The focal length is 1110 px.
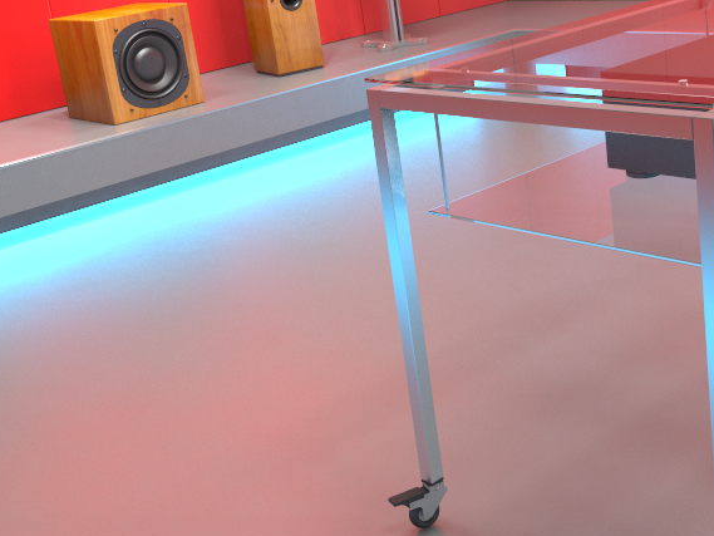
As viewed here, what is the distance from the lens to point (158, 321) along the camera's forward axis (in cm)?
272

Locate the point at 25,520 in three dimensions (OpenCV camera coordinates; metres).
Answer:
(-0.55, 0.41, 1.93)

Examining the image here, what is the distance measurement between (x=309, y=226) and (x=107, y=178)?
798 millimetres

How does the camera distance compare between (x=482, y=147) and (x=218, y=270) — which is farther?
(x=482, y=147)

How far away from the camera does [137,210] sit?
3.74m

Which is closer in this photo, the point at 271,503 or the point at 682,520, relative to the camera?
the point at 682,520

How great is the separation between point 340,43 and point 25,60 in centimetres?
145

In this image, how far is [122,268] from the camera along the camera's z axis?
317 cm

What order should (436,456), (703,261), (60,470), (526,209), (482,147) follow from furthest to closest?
(482,147) > (60,470) > (436,456) > (526,209) > (703,261)

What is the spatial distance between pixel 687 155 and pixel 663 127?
39cm

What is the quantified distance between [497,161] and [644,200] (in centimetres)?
220

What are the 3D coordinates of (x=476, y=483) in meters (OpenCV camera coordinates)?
(0.19, 0.35, 1.81)

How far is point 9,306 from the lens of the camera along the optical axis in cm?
299

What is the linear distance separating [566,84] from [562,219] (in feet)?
0.84

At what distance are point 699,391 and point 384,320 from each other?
778 mm

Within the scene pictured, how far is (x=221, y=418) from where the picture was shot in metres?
2.18

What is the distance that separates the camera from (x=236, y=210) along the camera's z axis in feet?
11.7

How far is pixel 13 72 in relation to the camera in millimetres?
4235

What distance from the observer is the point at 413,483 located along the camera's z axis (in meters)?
1.84

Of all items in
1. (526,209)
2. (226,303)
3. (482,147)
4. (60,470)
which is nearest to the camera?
(526,209)

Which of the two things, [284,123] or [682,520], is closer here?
[682,520]

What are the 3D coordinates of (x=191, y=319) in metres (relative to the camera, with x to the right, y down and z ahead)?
(-0.39, 0.12, 2.71)

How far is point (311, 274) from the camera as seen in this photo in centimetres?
288
